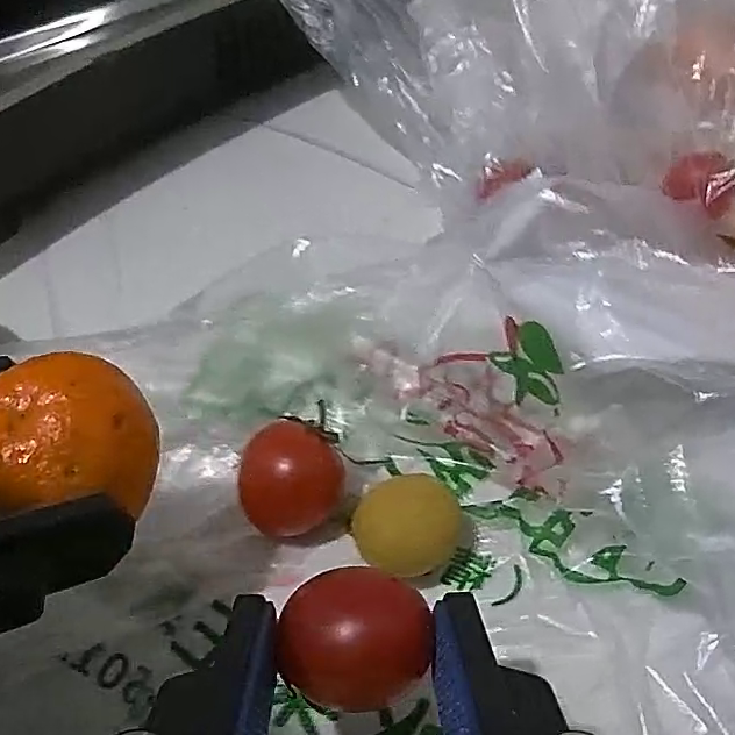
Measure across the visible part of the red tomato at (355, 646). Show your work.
Actual size: about 2.5 cm
Endpoints: (355, 566), (355, 713)
Size in pixels = 713 - 566 = 147 px
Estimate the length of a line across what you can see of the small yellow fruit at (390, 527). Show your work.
Actual size: about 2.7 cm
Endpoints: (349, 527), (463, 527)
Size in pixels = 463 - 349 = 114 px
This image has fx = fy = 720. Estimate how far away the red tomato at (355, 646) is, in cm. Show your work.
Distance = focal length * actual size / size in pixels = 720 * 2.5 / 147 = 12.2 cm
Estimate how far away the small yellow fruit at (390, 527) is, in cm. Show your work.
Distance = focal length * actual size / size in pixels = 720 * 2.7 / 114 = 17.1 cm
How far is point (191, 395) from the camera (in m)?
0.204
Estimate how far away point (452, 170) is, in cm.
28.1
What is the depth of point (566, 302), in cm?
16.2
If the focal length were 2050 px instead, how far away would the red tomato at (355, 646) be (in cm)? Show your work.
Distance = focal length * actual size / size in pixels = 2050 * 2.5 / 147 = 34.9 cm
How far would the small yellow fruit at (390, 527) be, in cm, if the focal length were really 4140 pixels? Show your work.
Distance = focal length * actual size / size in pixels = 4140 * 2.7 / 114 = 98.1 cm
